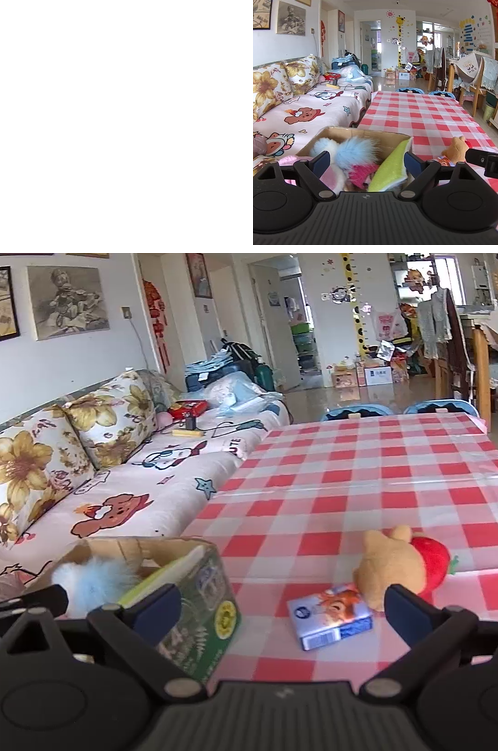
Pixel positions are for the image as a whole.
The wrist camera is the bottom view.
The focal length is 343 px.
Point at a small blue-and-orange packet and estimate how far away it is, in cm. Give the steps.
Location: (330, 616)
Opposite edges: (293, 628), (366, 605)
Apparent size = √((366 - 293)² + (628 - 605)²) = 77 px
Actual size ≈ 7.0 cm
Distance = focal length × actual size / apparent size = 343 × 7.0 / 77 = 31.2 cm
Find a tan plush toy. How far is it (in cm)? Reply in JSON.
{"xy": [396, 570], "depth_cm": 28.1}
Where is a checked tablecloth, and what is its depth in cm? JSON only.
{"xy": [377, 485], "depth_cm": 56.1}
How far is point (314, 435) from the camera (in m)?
0.86
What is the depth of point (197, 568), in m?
0.27
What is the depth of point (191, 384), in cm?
198.6
